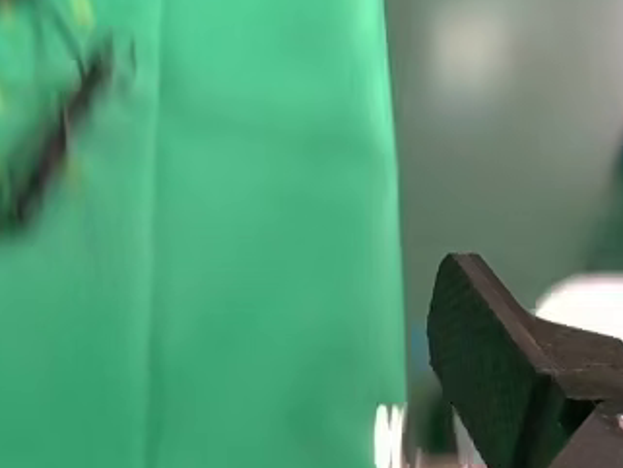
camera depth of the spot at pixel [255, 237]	52.2 centimeters
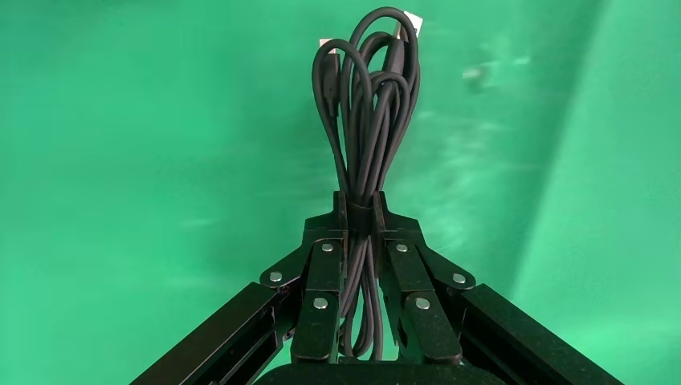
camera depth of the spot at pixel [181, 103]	21.6 centimeters
